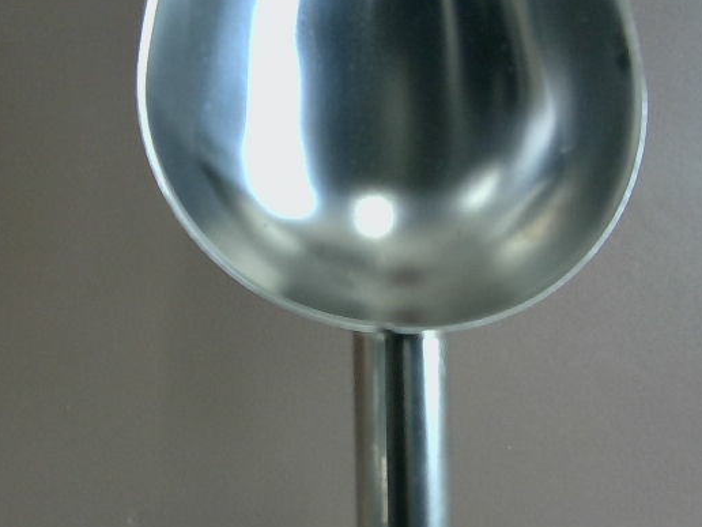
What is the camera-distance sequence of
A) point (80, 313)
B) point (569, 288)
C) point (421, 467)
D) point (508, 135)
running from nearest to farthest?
1. point (421, 467)
2. point (508, 135)
3. point (80, 313)
4. point (569, 288)

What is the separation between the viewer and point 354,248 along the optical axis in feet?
0.41

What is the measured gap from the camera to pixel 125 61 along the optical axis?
0.25 metres

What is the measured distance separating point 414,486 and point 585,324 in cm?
19.4

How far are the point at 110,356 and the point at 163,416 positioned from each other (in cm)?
3.3

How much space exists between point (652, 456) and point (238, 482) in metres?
0.18

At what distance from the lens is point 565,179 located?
0.13 m

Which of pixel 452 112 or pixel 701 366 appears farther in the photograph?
pixel 701 366

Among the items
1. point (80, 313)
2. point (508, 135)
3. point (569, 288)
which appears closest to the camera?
point (508, 135)

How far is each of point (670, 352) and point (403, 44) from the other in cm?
22.3

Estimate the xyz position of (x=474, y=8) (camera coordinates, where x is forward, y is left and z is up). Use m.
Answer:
(0.125, -0.025, 0.051)

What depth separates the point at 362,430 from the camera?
11.1cm

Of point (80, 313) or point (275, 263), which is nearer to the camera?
point (275, 263)

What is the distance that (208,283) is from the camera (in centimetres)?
25.8

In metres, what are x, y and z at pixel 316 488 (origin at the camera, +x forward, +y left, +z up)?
(0.271, 0.015, -0.096)

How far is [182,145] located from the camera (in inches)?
4.71

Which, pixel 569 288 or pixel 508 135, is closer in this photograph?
pixel 508 135

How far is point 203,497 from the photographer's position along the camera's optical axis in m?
0.27

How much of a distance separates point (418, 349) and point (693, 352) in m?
0.22

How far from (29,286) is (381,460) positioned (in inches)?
7.75

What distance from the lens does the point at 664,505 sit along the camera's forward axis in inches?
11.46

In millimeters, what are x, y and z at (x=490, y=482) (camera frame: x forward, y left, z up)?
(280, -61, -97)

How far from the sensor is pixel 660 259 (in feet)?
0.92
